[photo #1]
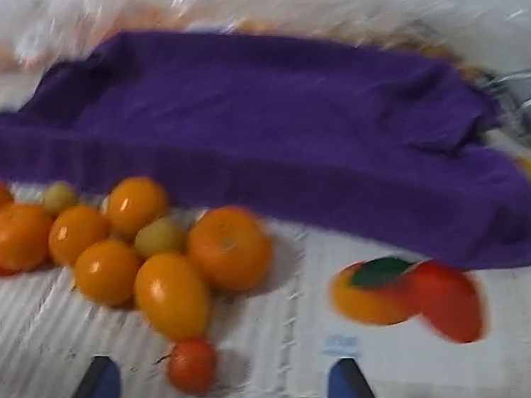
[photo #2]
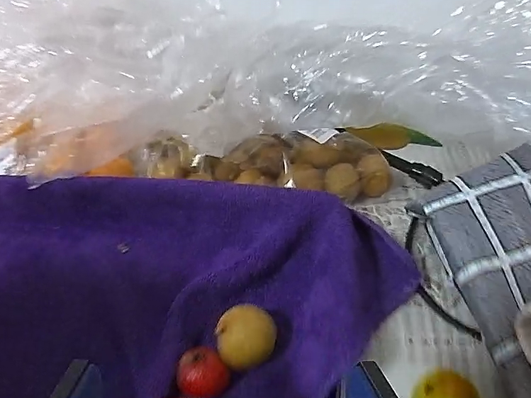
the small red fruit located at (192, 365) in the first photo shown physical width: 2.0 centimeters
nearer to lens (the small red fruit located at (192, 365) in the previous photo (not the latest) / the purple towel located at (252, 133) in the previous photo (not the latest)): The small red fruit
